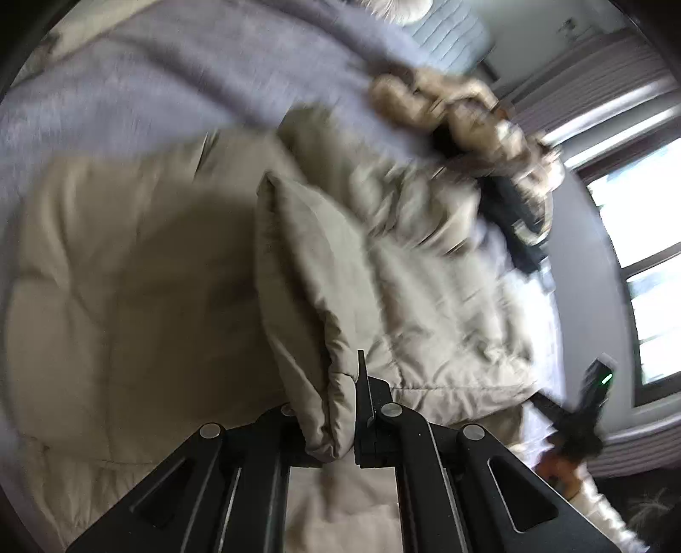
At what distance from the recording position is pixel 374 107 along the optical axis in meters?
0.379

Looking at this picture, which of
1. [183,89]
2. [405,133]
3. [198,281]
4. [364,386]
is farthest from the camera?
[405,133]

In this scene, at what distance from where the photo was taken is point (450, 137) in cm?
40.6

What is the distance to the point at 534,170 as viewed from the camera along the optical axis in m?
0.412

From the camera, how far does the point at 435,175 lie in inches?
10.90

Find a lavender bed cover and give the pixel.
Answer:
[127, 93]

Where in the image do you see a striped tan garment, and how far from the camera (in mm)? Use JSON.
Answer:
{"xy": [460, 111], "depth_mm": 369}

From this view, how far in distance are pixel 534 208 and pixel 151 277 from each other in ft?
2.358

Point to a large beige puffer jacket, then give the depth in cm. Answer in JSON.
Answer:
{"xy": [127, 277], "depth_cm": 10.1}

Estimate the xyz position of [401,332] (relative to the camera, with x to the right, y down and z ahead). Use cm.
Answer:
(4.3, 3.2, 19.1)

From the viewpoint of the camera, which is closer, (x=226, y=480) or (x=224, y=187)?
(x=226, y=480)

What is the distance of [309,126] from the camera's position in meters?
0.184

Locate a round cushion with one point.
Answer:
[400,6]

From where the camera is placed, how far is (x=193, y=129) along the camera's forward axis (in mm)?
188

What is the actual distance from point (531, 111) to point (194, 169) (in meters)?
2.004

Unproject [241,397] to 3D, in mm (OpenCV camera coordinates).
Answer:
(-51, 54, 117)

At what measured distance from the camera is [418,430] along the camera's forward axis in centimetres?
6.6

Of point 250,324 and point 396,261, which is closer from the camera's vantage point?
point 250,324

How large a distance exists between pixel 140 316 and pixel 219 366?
4.9 cm

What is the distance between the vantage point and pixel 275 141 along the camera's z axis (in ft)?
0.578

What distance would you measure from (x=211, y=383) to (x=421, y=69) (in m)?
0.697

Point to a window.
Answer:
(642, 264)
